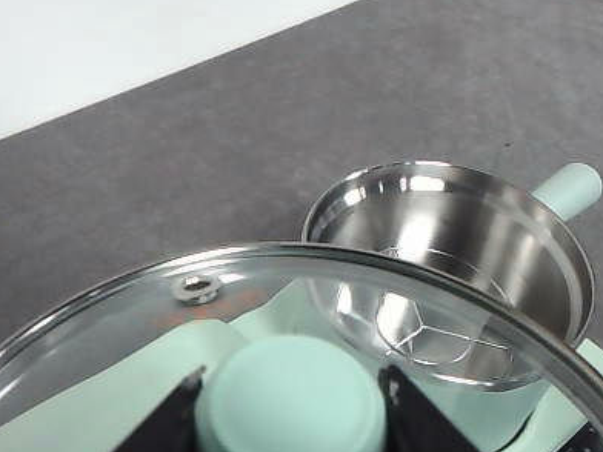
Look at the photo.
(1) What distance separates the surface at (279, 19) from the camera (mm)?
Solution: approx. 796 millimetres
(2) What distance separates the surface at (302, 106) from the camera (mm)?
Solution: approx. 705 millimetres
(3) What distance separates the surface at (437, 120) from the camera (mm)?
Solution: approx. 706 millimetres
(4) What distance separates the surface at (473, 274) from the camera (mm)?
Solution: approx. 409 millimetres
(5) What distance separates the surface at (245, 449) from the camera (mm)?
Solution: approx. 102 millimetres
